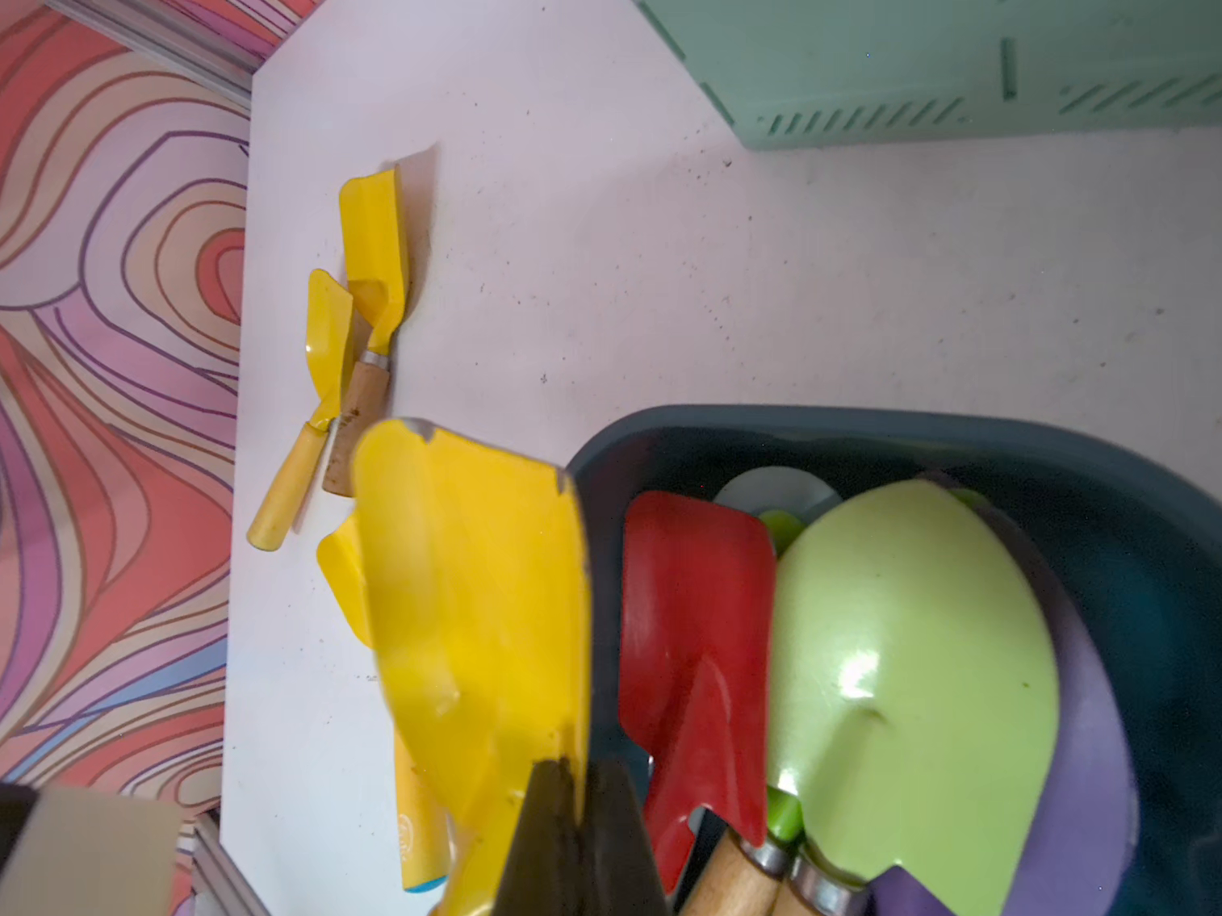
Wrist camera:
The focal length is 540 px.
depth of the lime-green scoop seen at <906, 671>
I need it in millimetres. 137 millimetres
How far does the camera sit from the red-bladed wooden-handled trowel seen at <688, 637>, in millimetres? 180 millimetres
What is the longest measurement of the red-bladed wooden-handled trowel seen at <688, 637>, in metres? 0.110 metres
